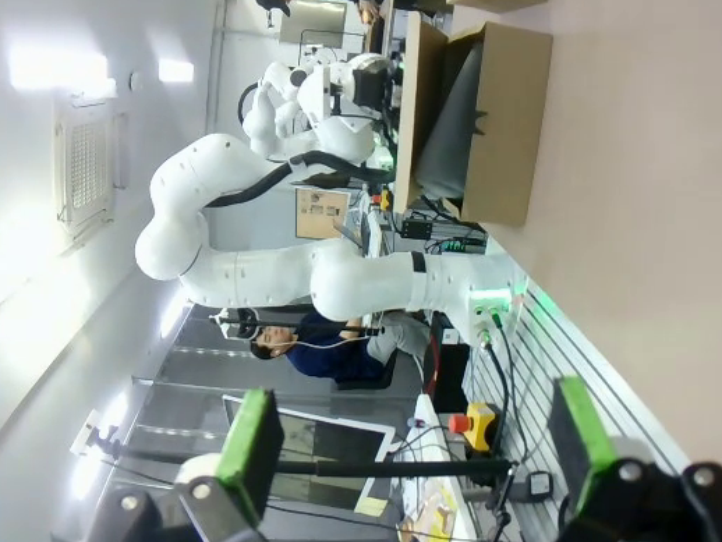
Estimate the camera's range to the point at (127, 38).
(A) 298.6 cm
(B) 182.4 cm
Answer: A
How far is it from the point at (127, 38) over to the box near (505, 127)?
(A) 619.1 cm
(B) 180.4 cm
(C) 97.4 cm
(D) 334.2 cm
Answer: D
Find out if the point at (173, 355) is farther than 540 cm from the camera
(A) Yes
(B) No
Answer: B
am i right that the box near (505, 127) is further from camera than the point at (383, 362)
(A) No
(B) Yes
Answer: A
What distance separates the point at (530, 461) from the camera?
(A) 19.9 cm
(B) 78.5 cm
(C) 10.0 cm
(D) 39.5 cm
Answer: B
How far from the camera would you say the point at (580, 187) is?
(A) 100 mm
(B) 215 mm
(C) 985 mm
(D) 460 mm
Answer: D
